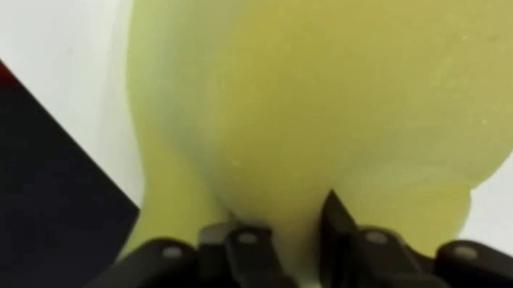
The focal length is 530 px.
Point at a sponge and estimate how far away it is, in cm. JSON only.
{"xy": [374, 53], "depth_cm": 13.1}
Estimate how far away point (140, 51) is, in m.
0.181
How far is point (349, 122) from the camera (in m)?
0.135
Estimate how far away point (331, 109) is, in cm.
13.3
